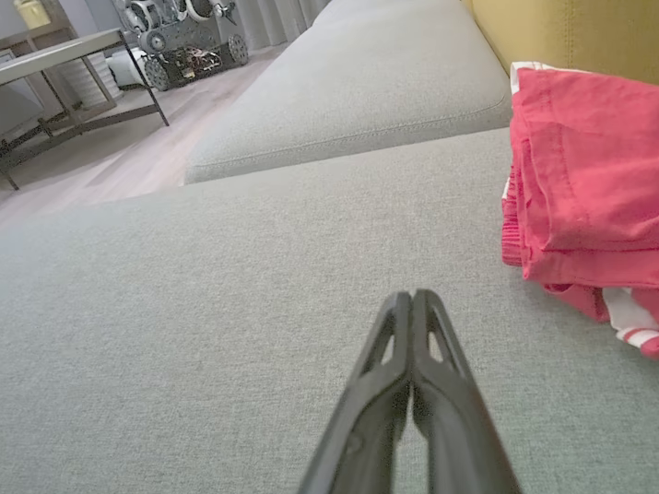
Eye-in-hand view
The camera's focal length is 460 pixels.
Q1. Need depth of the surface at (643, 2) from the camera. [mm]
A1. 465

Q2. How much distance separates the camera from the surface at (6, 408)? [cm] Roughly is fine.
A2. 32

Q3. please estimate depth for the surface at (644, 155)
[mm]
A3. 220

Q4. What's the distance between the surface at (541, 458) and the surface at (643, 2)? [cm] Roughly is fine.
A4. 54

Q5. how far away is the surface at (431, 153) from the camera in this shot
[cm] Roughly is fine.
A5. 45

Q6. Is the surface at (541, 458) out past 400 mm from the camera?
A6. No

